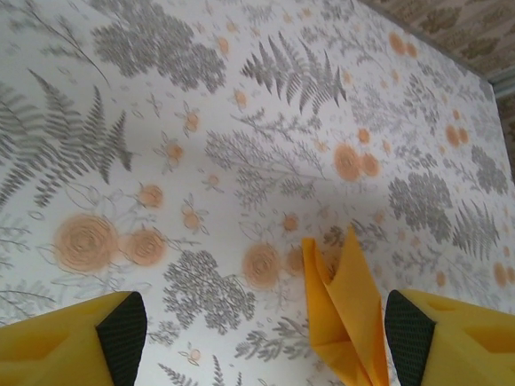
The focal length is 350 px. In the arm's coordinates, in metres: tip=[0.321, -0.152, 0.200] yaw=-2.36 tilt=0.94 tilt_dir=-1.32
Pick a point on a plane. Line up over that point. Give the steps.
Plane: pixel (349, 321)
Spot straight below the gripper: (112, 300)
Offset right in the picture ≈ 0.206 m
Offset up in the picture ≈ -0.021 m
Picture right, in the arm's axes = (cos(yaw), sin(yaw)) = (cos(-2.36), sin(-2.36)) = (-0.710, -0.704)
Picture up, in the arm's axes = (-sin(yaw), cos(yaw)) = (0.704, -0.710)
Move = offset right × picture right + offset up × picture up = 0.206 × (-0.710, -0.704) + (-0.021) × (0.704, -0.710) = (-0.161, -0.130) m
Goal = tip + move = (0.321, -0.152) + (-0.161, -0.130) = (0.160, -0.282) m
Distance to move = √((-0.161)² + (-0.130)²) = 0.207 m
Lined up already (within 0.02 m)? 0.207 ≥ 0.02, so no
